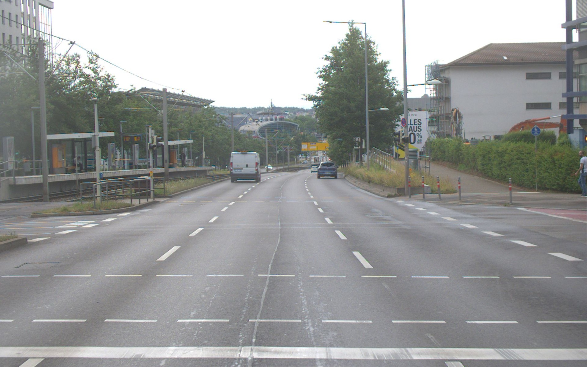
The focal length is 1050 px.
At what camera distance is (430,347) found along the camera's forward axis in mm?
8819

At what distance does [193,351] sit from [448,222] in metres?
19.5

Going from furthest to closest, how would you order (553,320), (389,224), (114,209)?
(114,209) > (389,224) > (553,320)

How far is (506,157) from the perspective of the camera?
56.1m

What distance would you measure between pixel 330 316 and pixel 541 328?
2090mm

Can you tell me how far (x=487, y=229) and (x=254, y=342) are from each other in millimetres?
16568

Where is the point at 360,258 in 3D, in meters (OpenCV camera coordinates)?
(1.13, 1.27, 17.09)

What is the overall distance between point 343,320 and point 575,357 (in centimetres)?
267

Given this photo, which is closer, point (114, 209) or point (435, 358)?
point (435, 358)

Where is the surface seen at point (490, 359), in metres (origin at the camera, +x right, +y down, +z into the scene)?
(1.57, 1.41, 8.29)

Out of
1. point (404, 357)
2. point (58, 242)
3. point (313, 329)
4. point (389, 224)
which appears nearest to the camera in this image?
point (404, 357)

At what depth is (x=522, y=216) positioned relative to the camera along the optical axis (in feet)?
99.7

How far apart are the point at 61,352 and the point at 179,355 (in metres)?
0.96

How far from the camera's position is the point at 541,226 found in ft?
84.9

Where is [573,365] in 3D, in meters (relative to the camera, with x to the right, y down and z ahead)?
(2.17, 1.42, 8.08)

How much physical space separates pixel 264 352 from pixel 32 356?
185 cm

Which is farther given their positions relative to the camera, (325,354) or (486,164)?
(486,164)

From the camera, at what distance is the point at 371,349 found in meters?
8.72

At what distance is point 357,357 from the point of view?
8.45 m

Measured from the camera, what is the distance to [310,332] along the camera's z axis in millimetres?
9468

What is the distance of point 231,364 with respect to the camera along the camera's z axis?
8.01 metres

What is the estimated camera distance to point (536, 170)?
49.5 metres

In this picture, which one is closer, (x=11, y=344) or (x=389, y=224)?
(x=11, y=344)
